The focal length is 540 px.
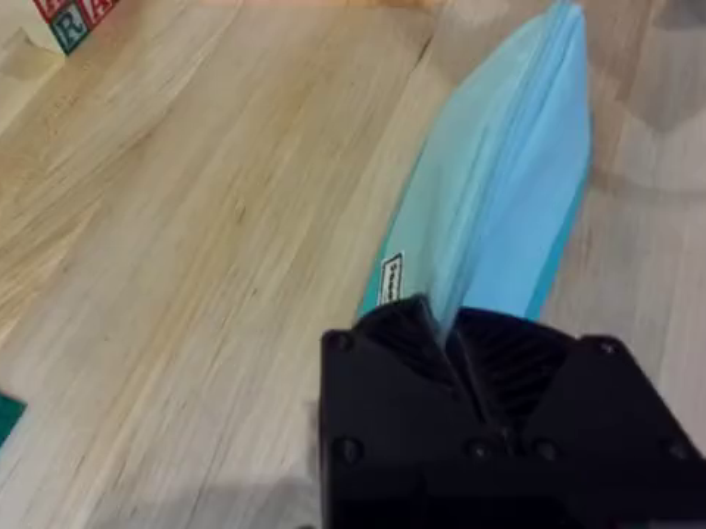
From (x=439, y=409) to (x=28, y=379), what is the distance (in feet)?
0.790

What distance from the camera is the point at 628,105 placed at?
14.03 inches

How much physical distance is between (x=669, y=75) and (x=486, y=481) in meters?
0.367

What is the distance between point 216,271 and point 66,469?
123mm

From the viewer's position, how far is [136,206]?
1.025 ft

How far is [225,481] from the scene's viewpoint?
0.248m

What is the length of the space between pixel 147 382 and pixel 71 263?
8.7 centimetres

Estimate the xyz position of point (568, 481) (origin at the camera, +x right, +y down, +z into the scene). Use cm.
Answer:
(3.6, 3.7, 9.3)

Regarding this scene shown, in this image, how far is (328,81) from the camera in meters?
0.360

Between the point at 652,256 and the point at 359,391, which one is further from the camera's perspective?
the point at 652,256

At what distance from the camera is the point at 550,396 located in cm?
11.8

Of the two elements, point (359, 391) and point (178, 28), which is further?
point (178, 28)

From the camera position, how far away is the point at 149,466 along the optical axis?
249mm

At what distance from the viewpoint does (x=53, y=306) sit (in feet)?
0.928

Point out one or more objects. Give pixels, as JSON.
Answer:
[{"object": "bag", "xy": [509, 162]}]

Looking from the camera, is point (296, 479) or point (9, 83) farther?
point (9, 83)

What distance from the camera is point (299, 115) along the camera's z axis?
34.6 centimetres

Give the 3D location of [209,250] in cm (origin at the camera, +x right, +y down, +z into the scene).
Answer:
(-8.2, -0.8, 30.1)
